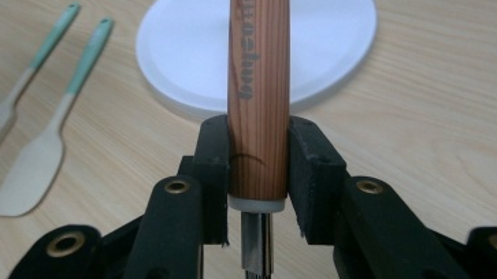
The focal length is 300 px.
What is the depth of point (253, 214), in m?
0.09
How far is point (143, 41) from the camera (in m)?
0.27
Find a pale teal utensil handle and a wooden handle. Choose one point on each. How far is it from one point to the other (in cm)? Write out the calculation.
Pale teal utensil handle: at (99, 37), depth ≈ 29.3 cm
Wooden handle: at (258, 89), depth ≈ 8.3 cm
Gap in the image plane ≈ 15.6 cm
Depth gap = 29.3 − 8.3 = 21.0 cm
Distance = √(gap in the image plane² + depth gap²) = √(15.6² + 21.0²) = 26.2 cm
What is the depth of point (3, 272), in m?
0.18
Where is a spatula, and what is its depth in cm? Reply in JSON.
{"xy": [34, 168], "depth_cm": 22.3}
